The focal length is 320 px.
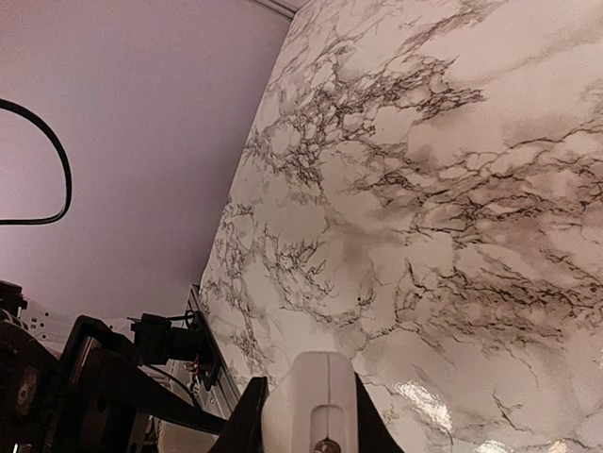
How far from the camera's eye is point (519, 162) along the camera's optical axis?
0.163 m

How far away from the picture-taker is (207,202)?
2.383ft

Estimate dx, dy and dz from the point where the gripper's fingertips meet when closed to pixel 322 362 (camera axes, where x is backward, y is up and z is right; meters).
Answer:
(0.028, 0.021, 0.004)

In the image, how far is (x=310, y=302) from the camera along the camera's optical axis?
0.322 meters

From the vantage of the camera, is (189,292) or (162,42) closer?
(162,42)

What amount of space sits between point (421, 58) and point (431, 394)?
0.910 feet

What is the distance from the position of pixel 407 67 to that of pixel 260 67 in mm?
535

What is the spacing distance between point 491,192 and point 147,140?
0.668 meters

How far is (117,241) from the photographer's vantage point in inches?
25.81

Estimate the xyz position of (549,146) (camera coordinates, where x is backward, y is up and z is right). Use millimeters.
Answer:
(-146, 45, 150)

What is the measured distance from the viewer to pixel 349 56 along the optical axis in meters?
0.382

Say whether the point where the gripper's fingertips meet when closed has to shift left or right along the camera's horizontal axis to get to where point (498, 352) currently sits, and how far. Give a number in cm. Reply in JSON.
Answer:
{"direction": "right", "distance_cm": 11.2}

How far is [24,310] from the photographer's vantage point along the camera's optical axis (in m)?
0.345

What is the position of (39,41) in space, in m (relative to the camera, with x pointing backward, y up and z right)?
(-0.487, 0.406, -0.570)

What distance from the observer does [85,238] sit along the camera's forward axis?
622 millimetres

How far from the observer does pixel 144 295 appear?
2.307ft

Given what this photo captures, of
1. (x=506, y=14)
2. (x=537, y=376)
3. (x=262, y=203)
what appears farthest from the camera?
(x=262, y=203)

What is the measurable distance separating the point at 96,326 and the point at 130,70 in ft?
2.161

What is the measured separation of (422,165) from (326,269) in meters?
0.136

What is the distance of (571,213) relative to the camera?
0.129 metres

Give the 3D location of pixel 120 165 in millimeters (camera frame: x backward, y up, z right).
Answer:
(-630, 127, -379)

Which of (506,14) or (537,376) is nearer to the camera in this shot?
(537,376)

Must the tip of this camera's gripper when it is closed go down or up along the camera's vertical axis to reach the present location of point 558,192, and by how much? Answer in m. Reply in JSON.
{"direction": "up", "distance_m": 0.068}

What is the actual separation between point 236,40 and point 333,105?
1.508 feet

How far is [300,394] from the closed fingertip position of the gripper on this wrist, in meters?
0.039

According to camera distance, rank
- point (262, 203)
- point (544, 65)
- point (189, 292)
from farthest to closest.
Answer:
point (189, 292)
point (262, 203)
point (544, 65)

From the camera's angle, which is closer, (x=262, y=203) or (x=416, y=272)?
(x=416, y=272)
